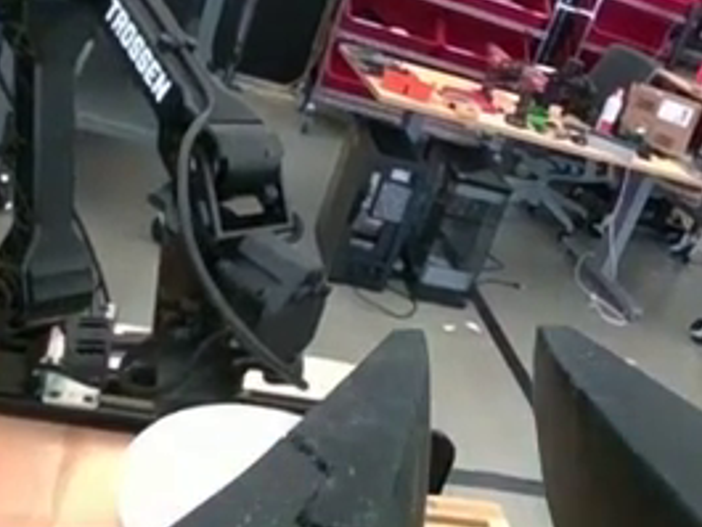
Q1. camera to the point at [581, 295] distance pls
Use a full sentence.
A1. The estimated depth of the point at [581, 295] from the camera is 3738 mm.

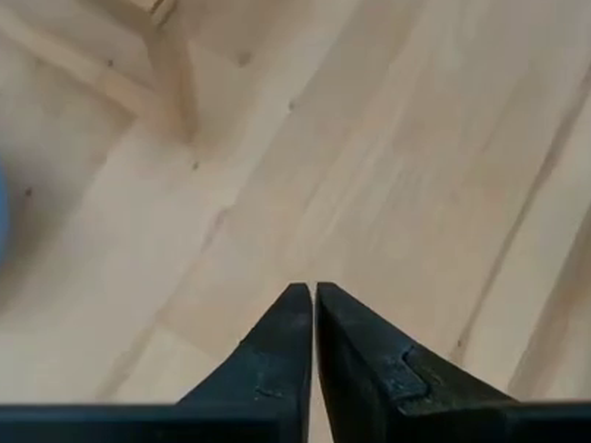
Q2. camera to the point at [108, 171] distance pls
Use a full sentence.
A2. The estimated depth of the point at [108, 171] from the camera is 330 mm.

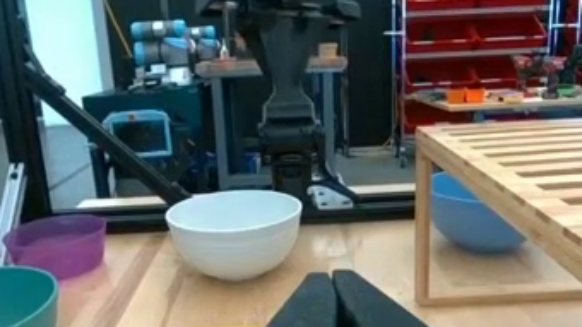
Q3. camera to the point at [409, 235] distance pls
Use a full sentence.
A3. The estimated depth of the point at [409, 235] from the camera is 708 mm.

